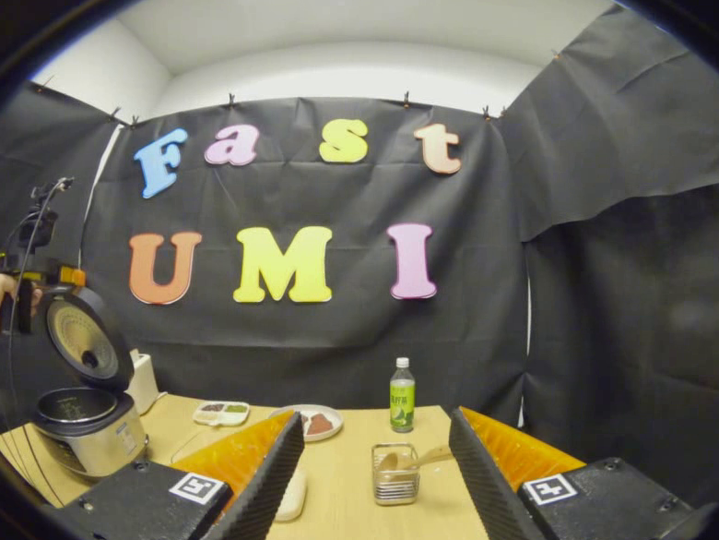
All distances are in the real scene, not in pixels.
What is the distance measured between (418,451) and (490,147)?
4.252 ft

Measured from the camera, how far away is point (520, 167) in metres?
1.00

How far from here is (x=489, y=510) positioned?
0.194 ft

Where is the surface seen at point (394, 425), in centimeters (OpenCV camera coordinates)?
(8.3, 43.3, 64.0)

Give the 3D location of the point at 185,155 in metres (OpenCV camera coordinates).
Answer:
(-0.725, -0.562, 0.998)

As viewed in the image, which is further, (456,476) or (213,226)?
(213,226)

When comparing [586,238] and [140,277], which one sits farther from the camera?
[140,277]

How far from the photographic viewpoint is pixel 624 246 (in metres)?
0.56

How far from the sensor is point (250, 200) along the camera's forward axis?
3.381 feet

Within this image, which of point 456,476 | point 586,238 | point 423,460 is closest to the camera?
point 423,460

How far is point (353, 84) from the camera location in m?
1.14

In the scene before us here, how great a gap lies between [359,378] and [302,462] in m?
0.51

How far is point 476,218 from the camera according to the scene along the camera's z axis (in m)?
1.07

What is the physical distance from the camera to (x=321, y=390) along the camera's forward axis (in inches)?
37.41

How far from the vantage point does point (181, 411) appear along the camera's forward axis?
26.24 inches

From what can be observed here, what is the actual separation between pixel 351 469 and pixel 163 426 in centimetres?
51.2

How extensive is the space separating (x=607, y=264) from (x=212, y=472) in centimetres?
94.7
